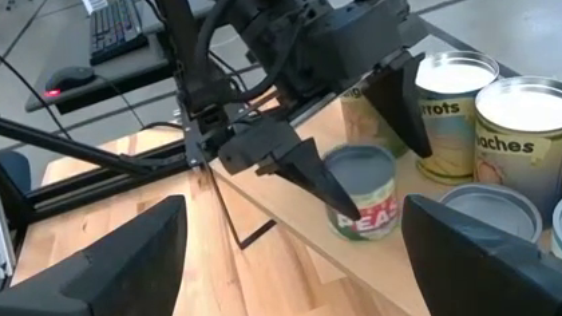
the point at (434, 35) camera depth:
297.1 centimeters
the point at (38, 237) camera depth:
69.8 centimeters
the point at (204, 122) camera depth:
71.6 centimeters
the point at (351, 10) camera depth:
28.4 centimeters
